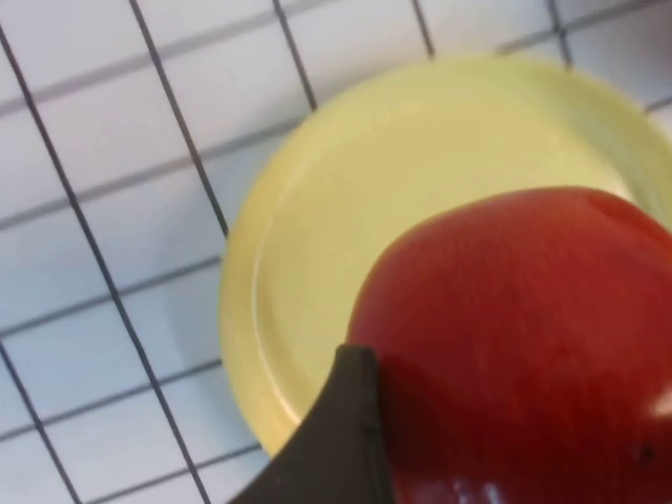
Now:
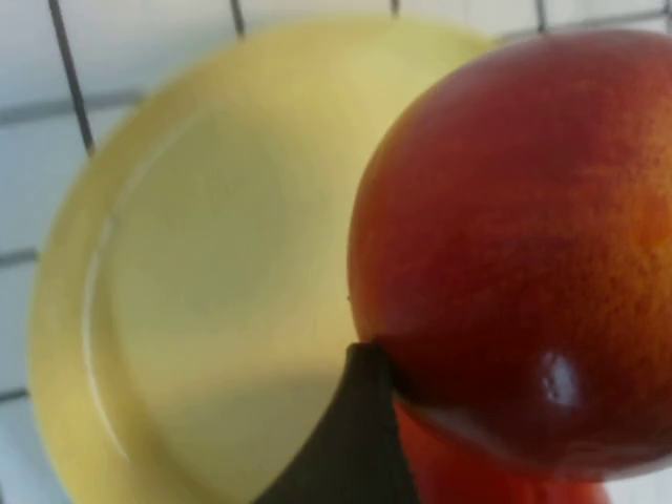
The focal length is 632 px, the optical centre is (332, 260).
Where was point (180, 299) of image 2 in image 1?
[289, 291]
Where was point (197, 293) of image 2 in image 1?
[302, 285]
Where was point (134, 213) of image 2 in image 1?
[247, 230]
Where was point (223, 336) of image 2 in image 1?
[325, 316]
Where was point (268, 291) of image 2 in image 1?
[356, 277]
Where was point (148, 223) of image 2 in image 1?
[258, 236]
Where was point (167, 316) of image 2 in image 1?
[281, 305]
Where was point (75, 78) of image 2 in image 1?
[191, 135]
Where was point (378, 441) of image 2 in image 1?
on the gripper
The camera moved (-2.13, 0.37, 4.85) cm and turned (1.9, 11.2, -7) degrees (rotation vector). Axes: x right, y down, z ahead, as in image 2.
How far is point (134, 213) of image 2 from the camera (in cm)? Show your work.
Same point in image 1: (247, 230)
Lens distortion: small
Corrected for the turn = (247, 230) rotated by (-1.9, -11.2, 7) degrees = (120, 232)
Disparity in y = 232 − 213 = 19 px
Pixels from centre = 232 − 260 = -28 px
Depth = (focal length × move down − pixels from centre × move ahead) ÷ disparity = (632 × 0.37 − (-28) × 4.85) ÷ 19 = (233.84 − (-135.8)) ÷ 19 = 369.64 ÷ 19 = 19.5 cm
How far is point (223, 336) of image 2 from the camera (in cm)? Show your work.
Same point in image 1: (325, 316)
Lens distortion: small
Corrected for the turn = (325, 316) rotated by (-1.9, -11.2, 7) degrees = (191, 330)
Disparity in x = 191 − 223 = -32 px
Pixels from centre = 191 − 332 = -141 px
Depth = (focal length × move right − pixels from centre × move ahead) ÷ disparity = (632 × (-2.13) − (-141) × 4.85) ÷ (-32) = (-1346.16 − (-683.85)) ÷ (-32) = -662.31 ÷ (-32) = 20.7 cm
